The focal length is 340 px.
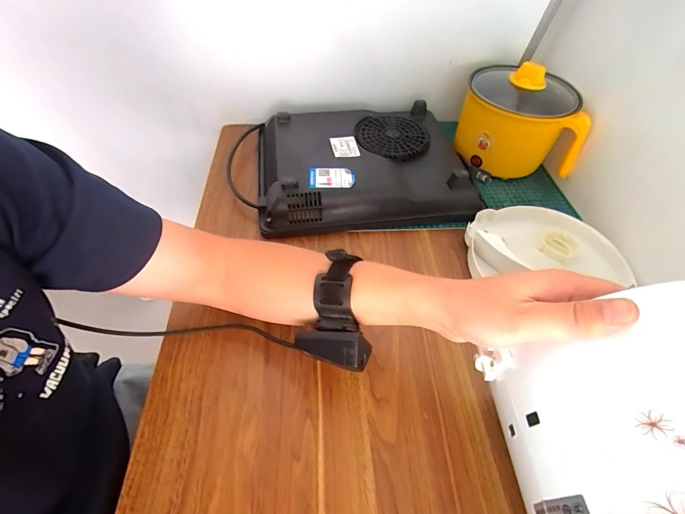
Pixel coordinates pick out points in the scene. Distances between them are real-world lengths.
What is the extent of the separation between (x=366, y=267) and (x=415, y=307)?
6.1cm

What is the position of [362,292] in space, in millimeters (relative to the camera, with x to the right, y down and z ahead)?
(18, 32, 312)

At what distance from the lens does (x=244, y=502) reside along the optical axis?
29.9cm

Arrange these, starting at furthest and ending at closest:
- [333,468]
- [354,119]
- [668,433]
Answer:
[354,119] > [333,468] > [668,433]

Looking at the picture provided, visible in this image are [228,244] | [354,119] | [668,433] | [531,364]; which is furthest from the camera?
[354,119]

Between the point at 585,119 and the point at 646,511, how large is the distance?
525 millimetres

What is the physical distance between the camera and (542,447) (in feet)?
0.732

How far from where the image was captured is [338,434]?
337 mm

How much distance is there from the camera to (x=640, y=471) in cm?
17.6

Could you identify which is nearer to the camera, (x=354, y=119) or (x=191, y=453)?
(x=191, y=453)

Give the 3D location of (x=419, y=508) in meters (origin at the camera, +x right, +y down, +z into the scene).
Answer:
(0.069, 0.224, 0.304)

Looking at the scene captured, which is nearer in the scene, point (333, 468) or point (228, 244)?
point (333, 468)

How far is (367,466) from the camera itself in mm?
322

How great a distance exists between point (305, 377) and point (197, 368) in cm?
11.7

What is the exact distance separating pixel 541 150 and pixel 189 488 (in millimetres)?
635

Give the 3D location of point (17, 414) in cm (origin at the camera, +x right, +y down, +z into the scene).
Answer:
(-22.5, 10.9, 23.6)

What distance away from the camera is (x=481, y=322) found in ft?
0.801

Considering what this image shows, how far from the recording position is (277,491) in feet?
1.003

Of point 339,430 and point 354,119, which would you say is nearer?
point 339,430

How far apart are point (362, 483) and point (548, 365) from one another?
19.7 cm

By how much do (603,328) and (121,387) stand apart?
494mm

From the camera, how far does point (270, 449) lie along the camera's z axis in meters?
0.326

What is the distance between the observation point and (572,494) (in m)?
0.199
